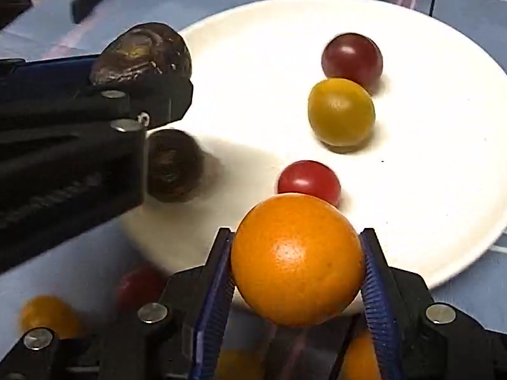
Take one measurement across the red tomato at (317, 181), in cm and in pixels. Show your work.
Real span ≈ 2.9 cm
Endpoints: (280, 173), (340, 187)
Span in the image = sqrt((340 - 280)^2 + (187 - 173)^2) = 62 px
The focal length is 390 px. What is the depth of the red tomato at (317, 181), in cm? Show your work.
Distance from the camera = focal length * real span / span in the image = 390 * 2.9 / 62 = 18.2 cm
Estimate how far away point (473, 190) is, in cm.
19.7
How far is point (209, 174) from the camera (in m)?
0.225
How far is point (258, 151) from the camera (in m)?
0.236
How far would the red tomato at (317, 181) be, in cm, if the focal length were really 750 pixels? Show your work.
Distance from the camera = focal length * real span / span in the image = 750 * 2.9 / 62 = 35.1 cm
